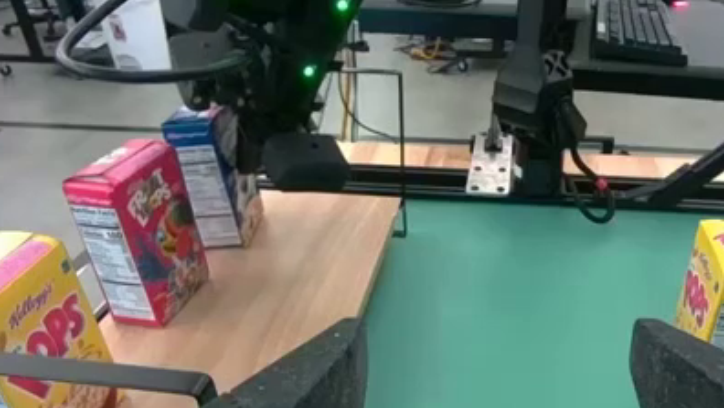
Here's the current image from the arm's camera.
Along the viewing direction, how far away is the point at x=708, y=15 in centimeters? around 122.4 centimetres
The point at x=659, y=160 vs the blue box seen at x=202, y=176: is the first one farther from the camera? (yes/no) yes
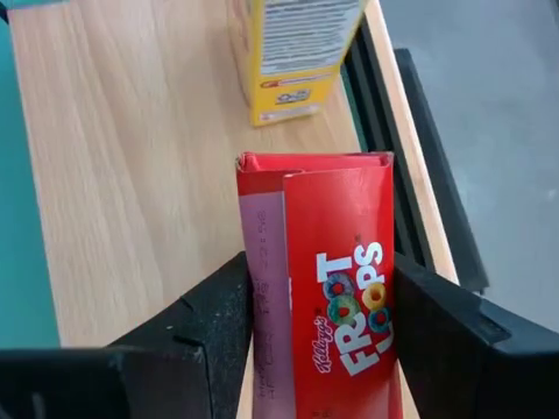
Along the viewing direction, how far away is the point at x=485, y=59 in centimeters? around 124.9 centimetres
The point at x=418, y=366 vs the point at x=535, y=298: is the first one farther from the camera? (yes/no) no
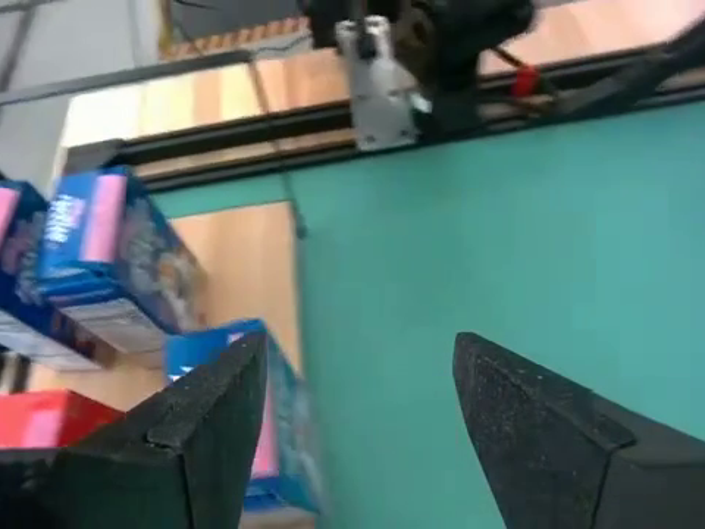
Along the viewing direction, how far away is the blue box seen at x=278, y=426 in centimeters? around 18.1 centimetres
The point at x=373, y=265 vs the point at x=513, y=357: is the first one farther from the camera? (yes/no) yes
